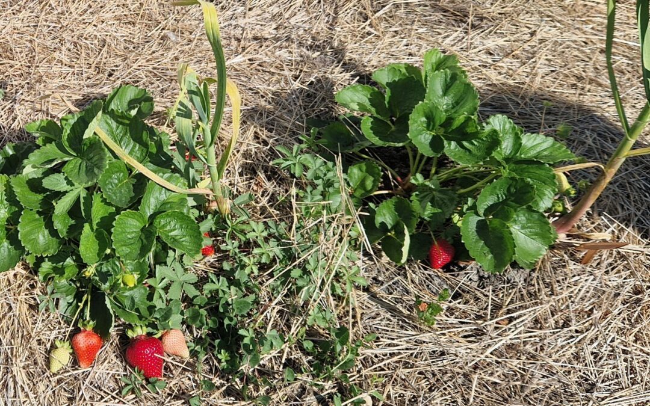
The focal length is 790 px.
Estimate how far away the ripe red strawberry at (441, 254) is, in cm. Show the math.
Opposite edges: (440, 238), (440, 269)
Actual span ≈ 3.3 cm
Span in the image = 269 - 238 = 31 px
Depth = focal length × actual span / span in the image = 790 × 3.3 / 31 = 84.1 cm
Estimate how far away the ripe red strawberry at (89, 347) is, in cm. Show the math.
Opposite edges: (87, 320), (87, 368)
Actual span ≈ 4.8 cm
Span in the image = 368 - 320 = 48 px
Depth = focal length × actual span / span in the image = 790 × 4.8 / 48 = 79.0 cm
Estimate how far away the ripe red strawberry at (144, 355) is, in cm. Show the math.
Opposite edges: (145, 328), (145, 377)
Actual span ≈ 4.9 cm
Span in the image = 377 - 328 = 49 px
Depth = focal length × actual span / span in the image = 790 × 4.9 / 49 = 79.0 cm
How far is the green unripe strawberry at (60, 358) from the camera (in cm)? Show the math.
Opposite edges: (60, 340), (54, 373)
Actual span ≈ 3.4 cm
Span in the image = √((60 - 54)² + (373 - 340)²) = 34 px
Depth = focal length × actual span / span in the image = 790 × 3.4 / 34 = 79.0 cm
